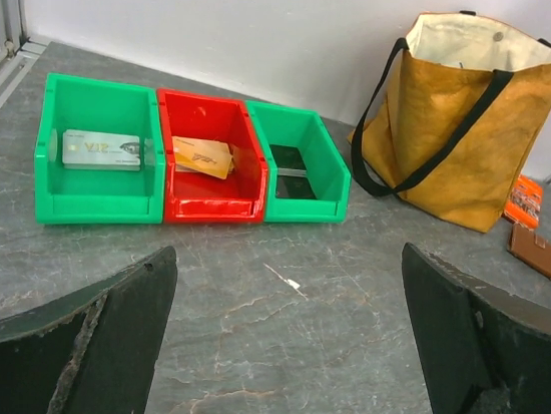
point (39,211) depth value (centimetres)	39.9
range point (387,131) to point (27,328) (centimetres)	63.2
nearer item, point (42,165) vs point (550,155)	point (42,165)
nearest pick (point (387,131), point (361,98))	point (387,131)
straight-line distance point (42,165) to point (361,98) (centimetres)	58.8
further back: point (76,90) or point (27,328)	point (76,90)
